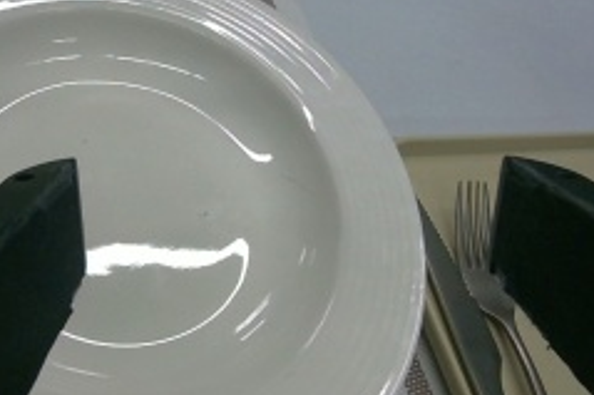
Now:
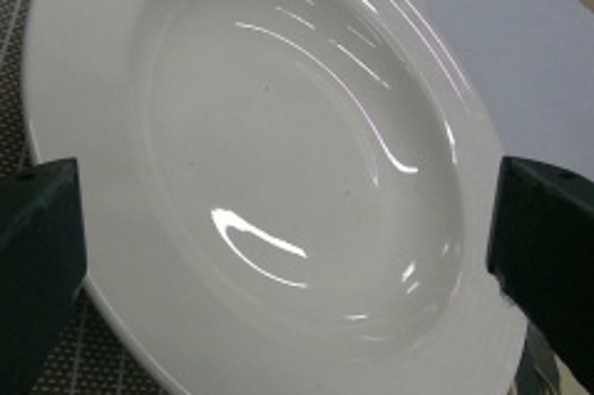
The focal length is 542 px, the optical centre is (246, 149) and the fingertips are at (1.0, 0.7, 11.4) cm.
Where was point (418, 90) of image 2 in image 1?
[261, 77]
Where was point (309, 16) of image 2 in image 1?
[115, 48]
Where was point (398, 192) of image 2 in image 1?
[268, 188]
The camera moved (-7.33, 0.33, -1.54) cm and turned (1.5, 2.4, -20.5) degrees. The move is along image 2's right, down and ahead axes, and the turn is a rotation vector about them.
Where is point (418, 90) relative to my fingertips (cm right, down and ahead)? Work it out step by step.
Match in image 1: (261, 77)
Lens distortion: small
Corrected for the turn = (261, 77) rotated by (-1.5, -2.4, 20.5) degrees = (260, 97)
Shift in x = 260 − 418 = -158 px
Pixels from centre = 260 − 246 = 14 px
Depth = (focal length × move right − pixels from centre × move ahead) / shift = (542 × (-7.33) − 14 × (-1.54)) / (-158) = (-3972.86 − (-21.56)) / (-158) = -3951.3 / (-158) = 25.0 cm
Right of the camera = (x − centre x) × depth / focal length = (418 − 246) × 25.0 / 542 = 7.9 cm
Down from the camera = (y − centre y) × depth / focal length = (90 − 149) × 25.0 / 542 = -2.7 cm
Offset = (right, down, depth) − fingertips = (7.9, -2.7, 25.0) − (1.0, 0.7, 11.4) = (6.9, -3.4, 13.6) cm
If I closed now, would that point be between the fingertips? no
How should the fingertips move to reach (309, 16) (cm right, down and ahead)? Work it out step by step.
Match in image 1: (115, 48)
Lens distortion: small
Corrected for the turn = (115, 48) rotated by (-1.5, -2.4, 20.5) degrees = (134, 18)
Shift in x = 134 − 309 = -175 px
Pixels from centre = 134 − 246 = -112 px
Depth = (focal length × move right − pixels from centre × move ahead) / shift = (542 × (-7.33) − (-112) × (-1.54)) / (-175) = (-3972.86 − 172.48) / (-175) = -4145.34 / (-175) = 23.7 cm
Right of the camera = (x − centre x) × depth / focal length = (309 − 246) × 23.7 / 542 = 2.8 cm
Down from the camera = (y − centre y) × depth / focal length = (16 − 149) × 23.7 / 542 = -5.8 cm
Offset = (right, down, depth) − fingertips = (2.8, -5.8, 23.7) − (1.0, 0.7, 11.4) = (1.8, -6.5, 12.3) cm
If I closed now, would that point be between the fingertips? no
